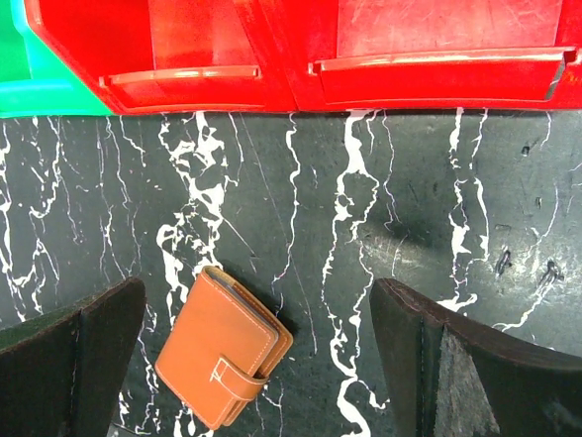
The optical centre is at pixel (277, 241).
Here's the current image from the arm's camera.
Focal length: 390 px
Q1. Estimate the small orange-brown leather bifold wallet's position minus the fingertip point, component-wise along the camera axes x right, y down, z forward, in centimetres.
A1. (-2.9, 5.7, 11.6)

